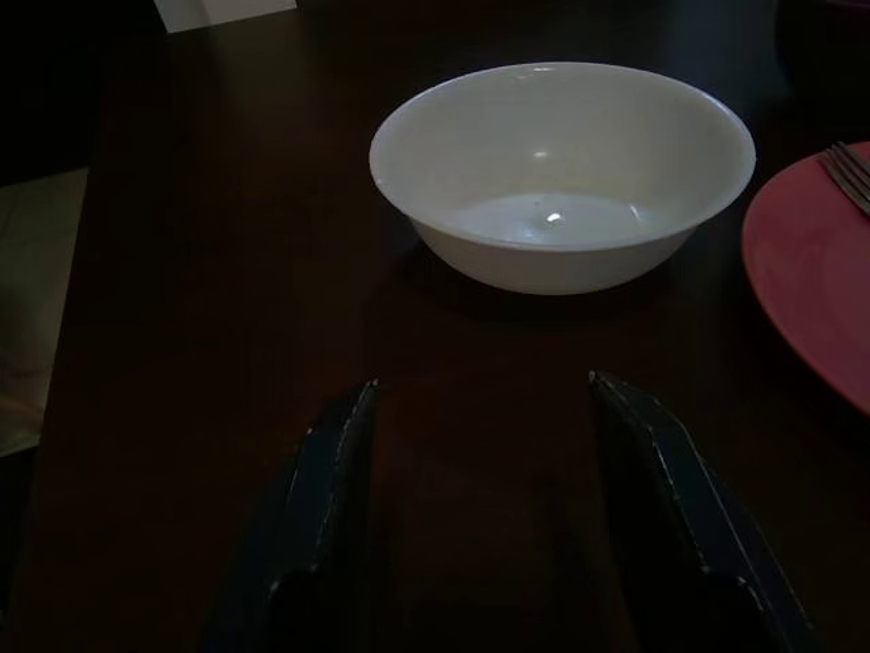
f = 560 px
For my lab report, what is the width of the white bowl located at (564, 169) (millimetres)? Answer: Around 139 mm across.
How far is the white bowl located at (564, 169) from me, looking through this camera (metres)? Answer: Roughly 0.279 m from the viewpoint.
